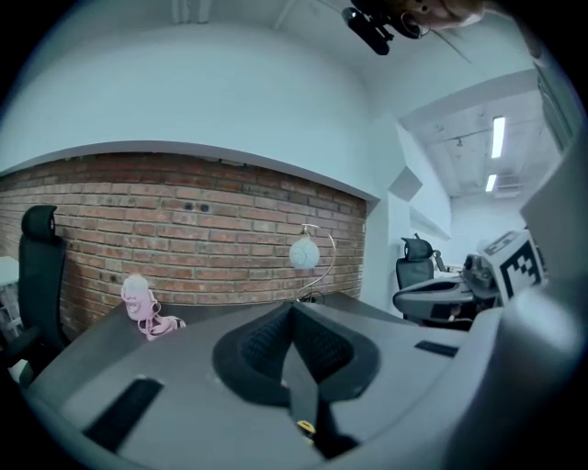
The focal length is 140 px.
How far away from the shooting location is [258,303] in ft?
2.118

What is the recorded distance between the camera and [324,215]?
32.56 inches

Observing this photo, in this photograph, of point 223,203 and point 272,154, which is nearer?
point 272,154

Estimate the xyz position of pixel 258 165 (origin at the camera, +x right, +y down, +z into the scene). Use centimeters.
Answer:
(-15.5, -32.6, 59.6)

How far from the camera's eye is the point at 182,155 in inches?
19.28

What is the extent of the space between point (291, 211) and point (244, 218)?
9.71 inches

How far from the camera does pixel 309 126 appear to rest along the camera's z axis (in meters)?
0.616

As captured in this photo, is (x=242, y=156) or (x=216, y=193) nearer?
(x=242, y=156)

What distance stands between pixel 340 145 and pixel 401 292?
84.1 centimetres

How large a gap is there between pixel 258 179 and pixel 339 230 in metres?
0.583

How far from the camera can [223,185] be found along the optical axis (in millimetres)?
583

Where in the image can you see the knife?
(303,427)

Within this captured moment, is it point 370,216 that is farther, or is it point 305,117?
point 370,216

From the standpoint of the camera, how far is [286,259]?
0.717 meters

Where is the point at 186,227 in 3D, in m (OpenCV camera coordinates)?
(-0.457, -0.036, 0.515)

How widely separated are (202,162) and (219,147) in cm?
16.4

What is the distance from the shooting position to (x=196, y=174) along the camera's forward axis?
526 millimetres

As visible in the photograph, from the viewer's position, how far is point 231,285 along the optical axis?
59.7 cm
